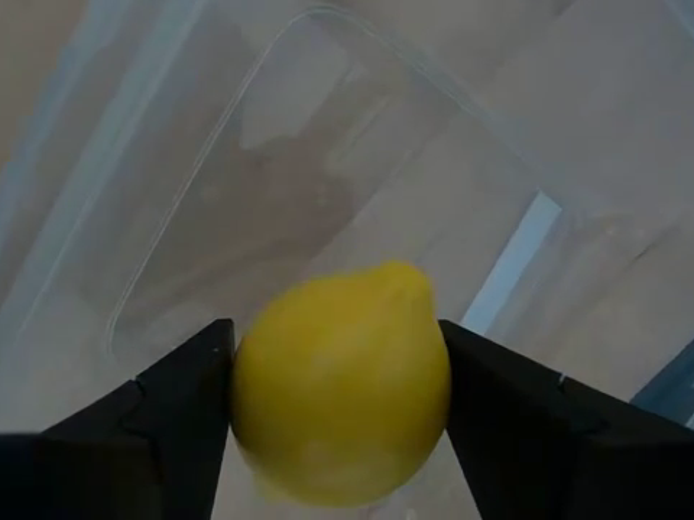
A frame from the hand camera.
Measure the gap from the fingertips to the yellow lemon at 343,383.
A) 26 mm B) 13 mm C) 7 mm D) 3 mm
A

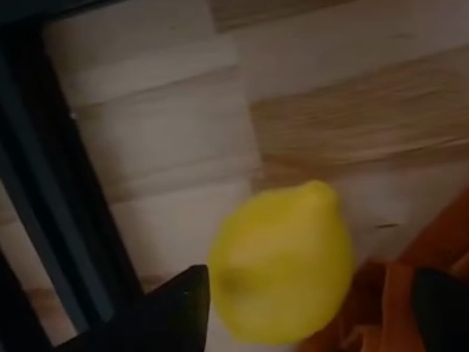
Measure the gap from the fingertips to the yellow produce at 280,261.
13 mm

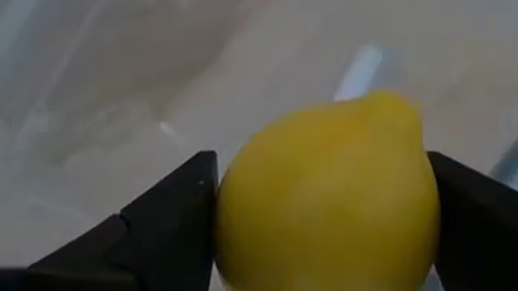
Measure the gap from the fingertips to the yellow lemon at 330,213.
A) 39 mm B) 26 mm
B

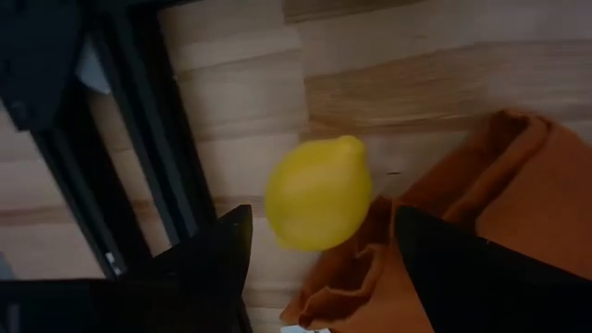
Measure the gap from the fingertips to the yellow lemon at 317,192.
12 mm

